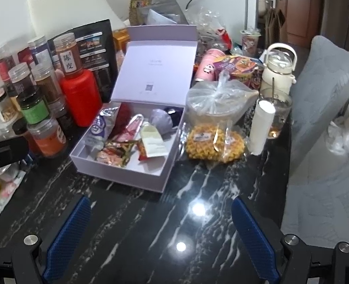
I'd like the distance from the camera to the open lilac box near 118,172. 409 millimeters
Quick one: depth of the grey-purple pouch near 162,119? 495 millimeters
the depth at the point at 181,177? 444 millimeters
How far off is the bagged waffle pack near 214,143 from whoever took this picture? 445 millimeters
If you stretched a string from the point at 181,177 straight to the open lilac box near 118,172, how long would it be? 132 millimeters
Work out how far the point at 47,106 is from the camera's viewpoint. 446 millimeters
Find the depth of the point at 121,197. 414 millimeters
